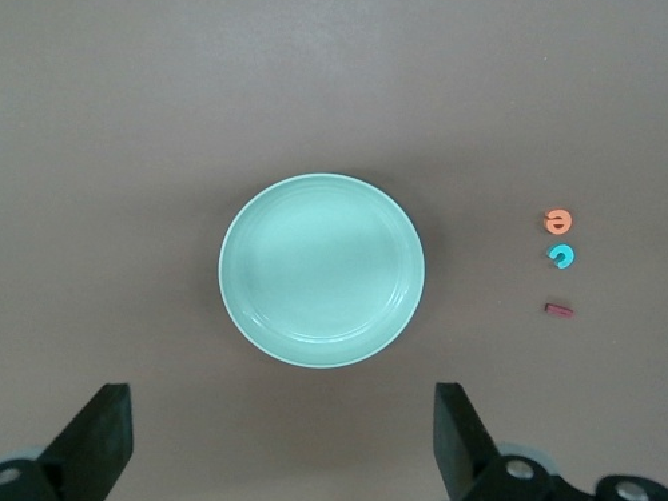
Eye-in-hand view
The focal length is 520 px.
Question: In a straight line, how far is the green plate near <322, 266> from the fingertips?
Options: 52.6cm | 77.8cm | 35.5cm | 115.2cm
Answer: 35.5cm

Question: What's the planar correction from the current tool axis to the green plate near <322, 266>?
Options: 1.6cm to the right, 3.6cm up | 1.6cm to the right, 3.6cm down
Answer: 1.6cm to the right, 3.6cm down

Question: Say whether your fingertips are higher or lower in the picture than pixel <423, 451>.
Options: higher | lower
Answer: higher

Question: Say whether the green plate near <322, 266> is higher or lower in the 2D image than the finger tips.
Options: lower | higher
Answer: higher

